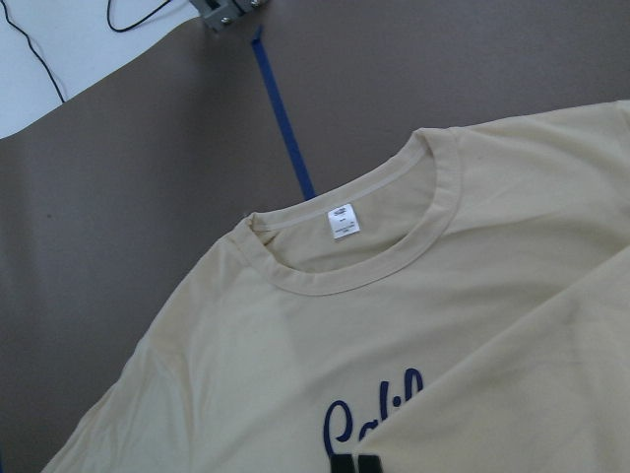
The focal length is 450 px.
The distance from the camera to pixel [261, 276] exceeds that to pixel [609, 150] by 8cm.
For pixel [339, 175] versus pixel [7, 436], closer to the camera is pixel [339, 175].
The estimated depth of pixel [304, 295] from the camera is 36cm.
